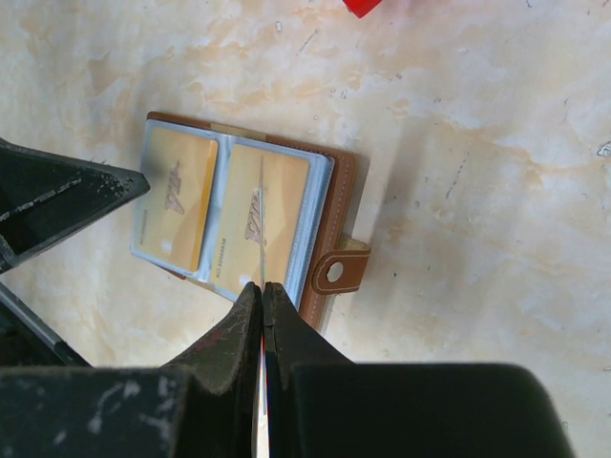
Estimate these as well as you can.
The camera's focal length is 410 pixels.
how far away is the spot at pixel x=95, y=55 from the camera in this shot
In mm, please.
around 313 millimetres
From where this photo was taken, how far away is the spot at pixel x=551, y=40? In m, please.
around 0.17 metres
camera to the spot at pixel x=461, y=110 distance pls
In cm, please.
around 19 centimetres
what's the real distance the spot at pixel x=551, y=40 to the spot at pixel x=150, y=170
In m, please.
around 0.23 metres
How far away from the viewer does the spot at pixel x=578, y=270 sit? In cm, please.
around 17 centimetres
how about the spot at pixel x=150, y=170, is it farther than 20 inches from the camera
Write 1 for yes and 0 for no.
0
